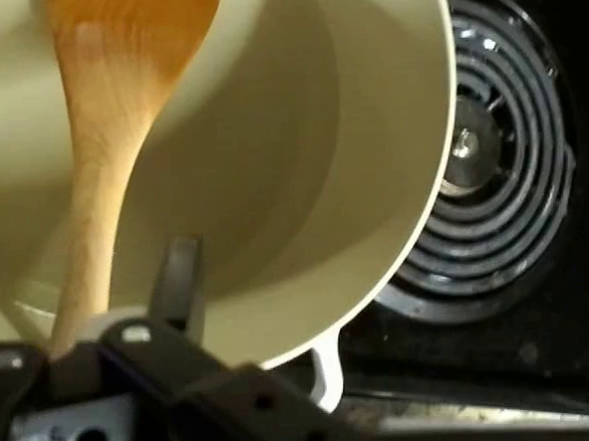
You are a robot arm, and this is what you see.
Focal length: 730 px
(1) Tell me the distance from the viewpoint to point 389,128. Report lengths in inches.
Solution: ~13.7 in
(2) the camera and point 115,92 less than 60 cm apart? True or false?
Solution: true
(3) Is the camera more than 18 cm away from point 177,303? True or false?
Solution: false
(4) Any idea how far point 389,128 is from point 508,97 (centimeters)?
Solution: ~16.2 cm
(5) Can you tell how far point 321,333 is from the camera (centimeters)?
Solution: ~29.2 cm
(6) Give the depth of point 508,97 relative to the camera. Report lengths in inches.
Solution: ~18.8 in
